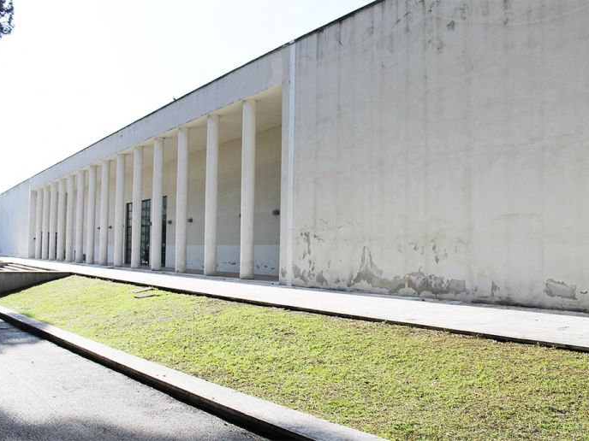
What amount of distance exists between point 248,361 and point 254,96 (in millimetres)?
12600

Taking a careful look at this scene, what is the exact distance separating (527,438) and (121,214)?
2725cm

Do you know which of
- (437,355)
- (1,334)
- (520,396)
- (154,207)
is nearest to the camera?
(520,396)

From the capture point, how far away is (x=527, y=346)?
226 inches

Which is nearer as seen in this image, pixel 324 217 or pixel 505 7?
pixel 505 7

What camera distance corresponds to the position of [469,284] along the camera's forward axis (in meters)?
10.9

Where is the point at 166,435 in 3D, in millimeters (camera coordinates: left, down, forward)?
(1108, 1862, 4384)

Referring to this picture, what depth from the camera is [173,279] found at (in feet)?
55.0

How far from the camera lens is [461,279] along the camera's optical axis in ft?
36.2

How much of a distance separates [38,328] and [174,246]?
62.7 ft

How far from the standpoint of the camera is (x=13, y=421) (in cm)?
471

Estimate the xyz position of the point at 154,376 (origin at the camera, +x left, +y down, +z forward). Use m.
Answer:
(1.67, 1.87, 6.05)

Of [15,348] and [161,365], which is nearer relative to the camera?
[161,365]

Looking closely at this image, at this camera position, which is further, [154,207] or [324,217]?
[154,207]

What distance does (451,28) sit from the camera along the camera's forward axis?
37.7 feet

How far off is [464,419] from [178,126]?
19715 millimetres

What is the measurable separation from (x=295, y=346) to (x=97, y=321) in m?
5.39

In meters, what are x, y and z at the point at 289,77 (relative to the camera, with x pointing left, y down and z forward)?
(0.15, -4.47, 15.88)

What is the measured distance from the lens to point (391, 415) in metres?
4.43

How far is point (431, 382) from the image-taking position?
16.7ft

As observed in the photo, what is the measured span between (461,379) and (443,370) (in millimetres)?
281

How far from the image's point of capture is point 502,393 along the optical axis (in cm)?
463

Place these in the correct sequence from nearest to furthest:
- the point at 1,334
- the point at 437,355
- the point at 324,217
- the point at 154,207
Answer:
1. the point at 437,355
2. the point at 1,334
3. the point at 324,217
4. the point at 154,207
